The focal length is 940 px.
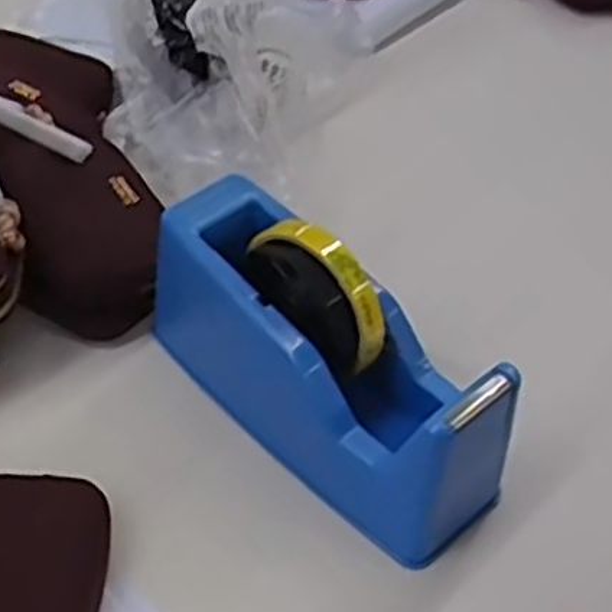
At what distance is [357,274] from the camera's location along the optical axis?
17.22 inches

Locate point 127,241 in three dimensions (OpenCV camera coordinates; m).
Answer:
(-0.103, -0.037, 0.534)

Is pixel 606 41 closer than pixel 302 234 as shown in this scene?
No

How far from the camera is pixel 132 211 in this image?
54.3cm

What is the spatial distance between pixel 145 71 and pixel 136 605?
364 mm

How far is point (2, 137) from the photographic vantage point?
1.707ft

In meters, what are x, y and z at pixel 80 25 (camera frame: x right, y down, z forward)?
(-0.176, -0.219, 0.723)

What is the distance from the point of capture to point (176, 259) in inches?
18.86

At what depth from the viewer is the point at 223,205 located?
491 millimetres

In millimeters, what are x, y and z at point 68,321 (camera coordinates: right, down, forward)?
(-137, 9, 530)

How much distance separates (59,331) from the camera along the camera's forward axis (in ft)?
1.776

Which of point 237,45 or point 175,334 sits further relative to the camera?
point 237,45

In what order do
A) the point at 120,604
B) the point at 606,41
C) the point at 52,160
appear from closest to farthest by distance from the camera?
the point at 120,604 → the point at 52,160 → the point at 606,41

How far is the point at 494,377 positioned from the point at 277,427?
121 mm

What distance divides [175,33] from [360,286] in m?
0.251

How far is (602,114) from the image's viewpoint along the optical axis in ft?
2.715

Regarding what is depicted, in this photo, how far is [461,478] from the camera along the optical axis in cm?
41.9

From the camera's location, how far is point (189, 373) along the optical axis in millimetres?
525

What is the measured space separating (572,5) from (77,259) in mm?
538

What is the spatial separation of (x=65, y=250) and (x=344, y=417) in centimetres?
19.2

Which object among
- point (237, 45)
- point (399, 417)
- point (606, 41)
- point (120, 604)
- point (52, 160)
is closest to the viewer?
point (120, 604)

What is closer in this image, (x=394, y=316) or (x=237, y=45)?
(x=394, y=316)

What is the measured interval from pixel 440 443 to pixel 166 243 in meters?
0.178
